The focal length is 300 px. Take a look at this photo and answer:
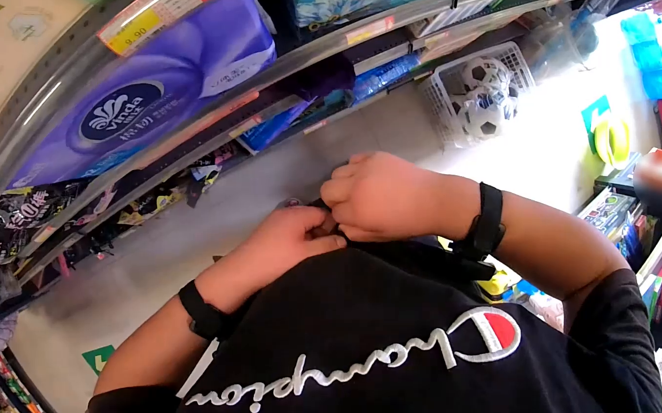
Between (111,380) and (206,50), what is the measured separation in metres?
0.371

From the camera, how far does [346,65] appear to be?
706 mm

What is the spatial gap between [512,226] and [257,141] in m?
0.705

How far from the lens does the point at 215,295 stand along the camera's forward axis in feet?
0.892

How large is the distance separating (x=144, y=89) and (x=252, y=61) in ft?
0.529

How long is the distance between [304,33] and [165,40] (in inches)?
10.41

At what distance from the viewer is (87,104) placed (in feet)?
0.663

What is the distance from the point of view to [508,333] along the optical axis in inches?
5.95

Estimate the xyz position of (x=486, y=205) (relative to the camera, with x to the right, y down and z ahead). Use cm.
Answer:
(14.8, 0.1, 25.8)

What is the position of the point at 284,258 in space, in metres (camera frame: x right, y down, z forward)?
(-0.046, 0.052, 0.294)

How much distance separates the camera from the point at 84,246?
43.52 inches

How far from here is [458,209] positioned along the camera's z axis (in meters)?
0.274

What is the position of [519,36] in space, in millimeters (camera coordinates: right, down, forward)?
(955, -810, 1082)

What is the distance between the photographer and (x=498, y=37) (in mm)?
1085

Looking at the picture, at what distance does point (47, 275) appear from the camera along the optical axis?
1059 millimetres

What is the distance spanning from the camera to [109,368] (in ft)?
0.731

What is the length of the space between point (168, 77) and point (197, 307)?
0.810 ft

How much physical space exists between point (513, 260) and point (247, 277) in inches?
10.56
